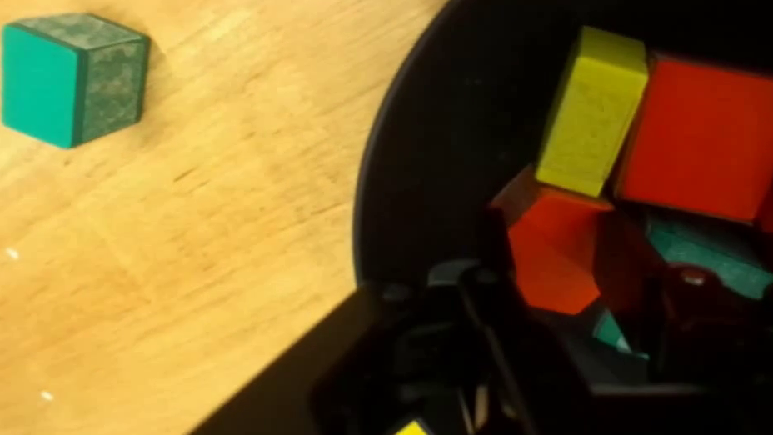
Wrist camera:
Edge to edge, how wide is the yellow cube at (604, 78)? 19 millimetres
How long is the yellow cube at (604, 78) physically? 41 millimetres
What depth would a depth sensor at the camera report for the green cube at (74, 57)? 175 millimetres
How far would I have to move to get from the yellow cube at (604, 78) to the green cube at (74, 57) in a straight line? 148 millimetres
